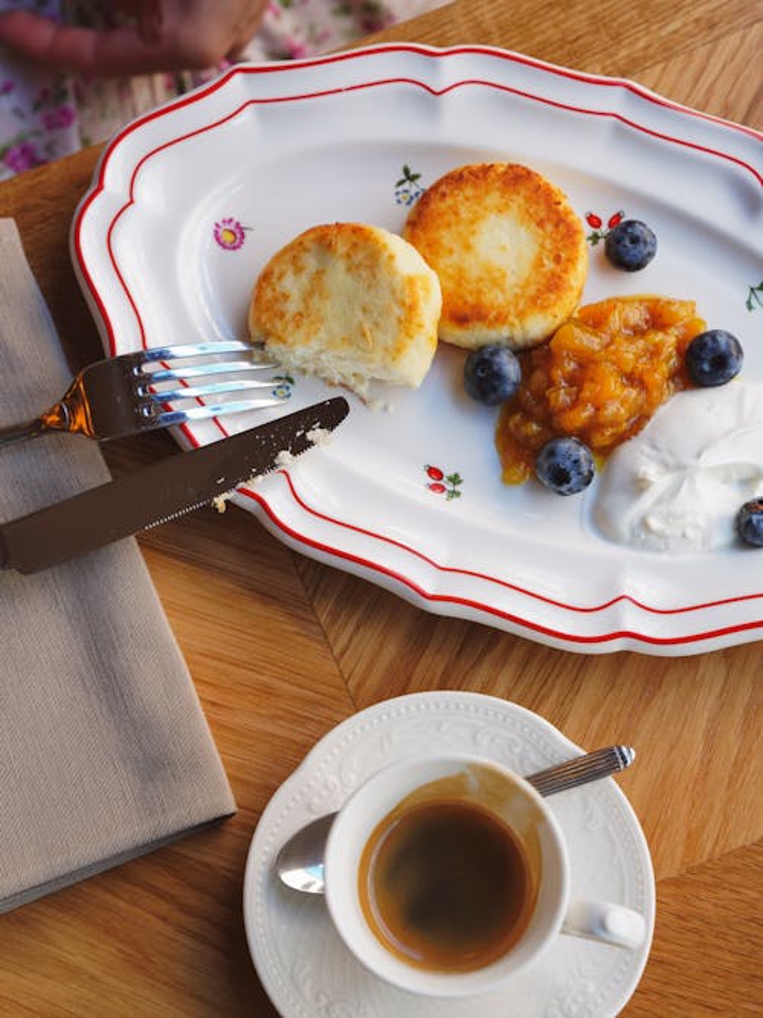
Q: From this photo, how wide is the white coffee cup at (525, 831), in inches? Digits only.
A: 3.0
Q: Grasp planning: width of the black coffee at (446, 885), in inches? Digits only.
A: 2.3
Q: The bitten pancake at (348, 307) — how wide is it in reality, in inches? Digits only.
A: 2.7
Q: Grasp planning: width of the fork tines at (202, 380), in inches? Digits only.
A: 1.1
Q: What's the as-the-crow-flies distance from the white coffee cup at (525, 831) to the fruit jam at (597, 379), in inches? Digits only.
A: 6.9
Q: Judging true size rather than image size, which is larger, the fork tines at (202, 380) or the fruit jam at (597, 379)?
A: fruit jam
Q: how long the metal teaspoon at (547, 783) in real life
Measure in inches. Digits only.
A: 4.9
